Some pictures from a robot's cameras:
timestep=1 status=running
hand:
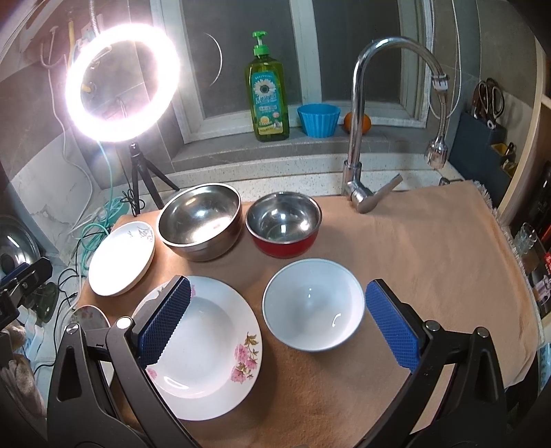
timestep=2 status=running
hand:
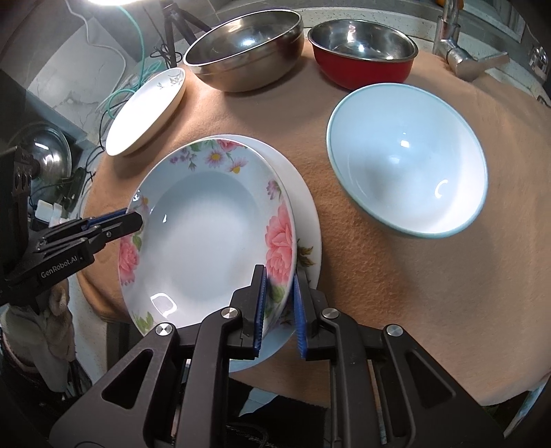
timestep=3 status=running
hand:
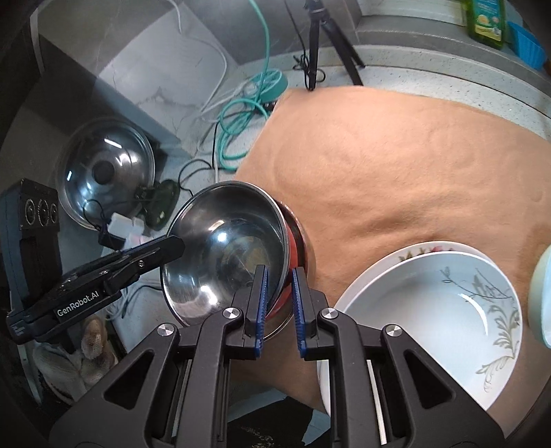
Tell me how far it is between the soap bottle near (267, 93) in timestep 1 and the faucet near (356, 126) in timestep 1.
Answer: approx. 227mm
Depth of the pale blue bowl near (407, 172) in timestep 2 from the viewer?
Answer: approx. 131mm
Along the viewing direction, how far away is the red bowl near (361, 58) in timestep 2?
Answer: approx. 123mm
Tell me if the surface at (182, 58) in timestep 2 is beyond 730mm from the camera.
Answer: no
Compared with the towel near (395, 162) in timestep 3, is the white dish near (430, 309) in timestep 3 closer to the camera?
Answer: yes
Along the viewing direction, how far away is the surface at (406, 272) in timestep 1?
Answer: approx. 269mm
